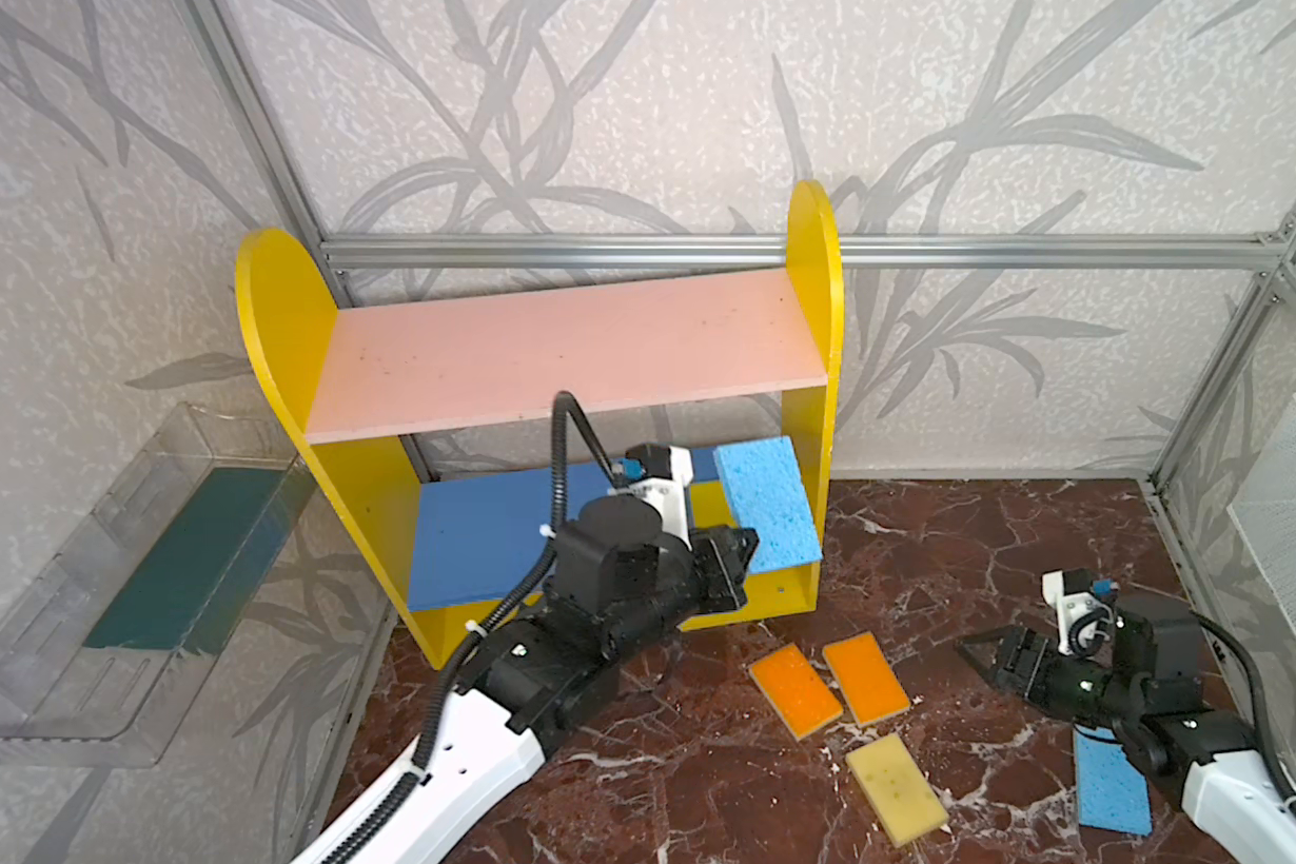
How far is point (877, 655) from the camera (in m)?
1.02
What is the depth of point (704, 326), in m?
0.82
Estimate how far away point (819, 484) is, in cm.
88.1
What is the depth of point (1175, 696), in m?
0.65
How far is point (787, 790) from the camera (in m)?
0.91
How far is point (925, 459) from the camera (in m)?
1.26
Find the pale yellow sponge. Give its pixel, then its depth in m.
(887, 780), 0.902 m
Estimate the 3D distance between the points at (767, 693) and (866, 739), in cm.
13.5
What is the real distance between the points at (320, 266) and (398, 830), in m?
0.79
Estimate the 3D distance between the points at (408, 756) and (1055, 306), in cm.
96.6
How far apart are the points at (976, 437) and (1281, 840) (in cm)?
81.6
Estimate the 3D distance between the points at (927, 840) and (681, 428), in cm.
69.1
